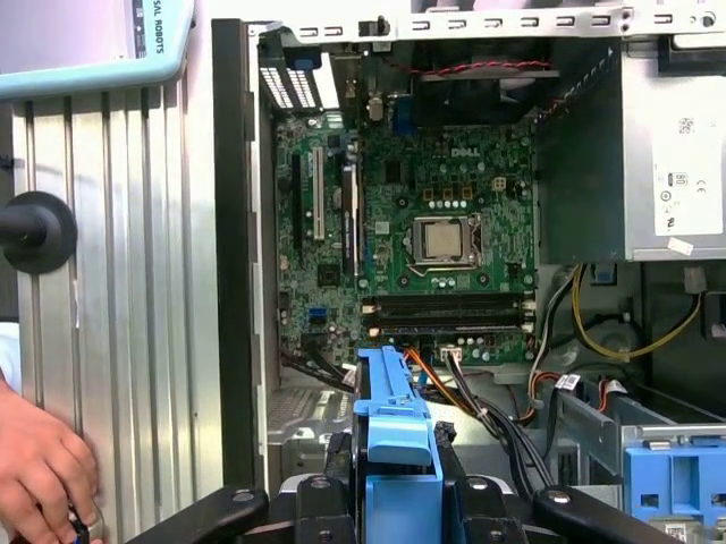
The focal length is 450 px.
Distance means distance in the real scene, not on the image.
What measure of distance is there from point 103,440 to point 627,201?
51.1 centimetres

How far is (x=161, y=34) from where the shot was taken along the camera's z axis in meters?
0.407

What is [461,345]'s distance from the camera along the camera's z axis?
0.423 meters

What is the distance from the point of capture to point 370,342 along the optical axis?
42.5 centimetres

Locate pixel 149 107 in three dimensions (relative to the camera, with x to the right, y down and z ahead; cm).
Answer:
(-21.6, -17.2, 44.8)

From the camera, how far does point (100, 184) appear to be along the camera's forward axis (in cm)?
45.0

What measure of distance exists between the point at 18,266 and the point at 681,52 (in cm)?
58.4

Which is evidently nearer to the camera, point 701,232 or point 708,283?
point 701,232

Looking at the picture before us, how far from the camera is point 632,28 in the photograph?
0.886 feet

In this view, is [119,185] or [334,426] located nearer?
[334,426]

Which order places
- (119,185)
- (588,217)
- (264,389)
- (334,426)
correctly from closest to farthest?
1. (264,389)
2. (334,426)
3. (588,217)
4. (119,185)

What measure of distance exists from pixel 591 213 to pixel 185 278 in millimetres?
370

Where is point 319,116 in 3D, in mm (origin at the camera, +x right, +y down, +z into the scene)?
(-42, -154, 428)

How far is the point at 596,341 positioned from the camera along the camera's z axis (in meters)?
0.430

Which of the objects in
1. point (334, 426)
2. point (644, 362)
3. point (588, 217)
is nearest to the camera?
point (334, 426)

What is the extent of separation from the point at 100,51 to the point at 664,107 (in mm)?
475

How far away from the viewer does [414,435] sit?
0.126 meters

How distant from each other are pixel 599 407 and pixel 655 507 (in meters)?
0.094

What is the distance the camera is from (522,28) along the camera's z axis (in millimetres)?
270

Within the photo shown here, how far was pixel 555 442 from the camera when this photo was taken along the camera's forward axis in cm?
37.1

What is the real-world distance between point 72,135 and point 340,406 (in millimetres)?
384

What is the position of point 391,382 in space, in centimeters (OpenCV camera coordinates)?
(1.2, 4.4, 18.8)

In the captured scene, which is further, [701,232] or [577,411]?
[577,411]
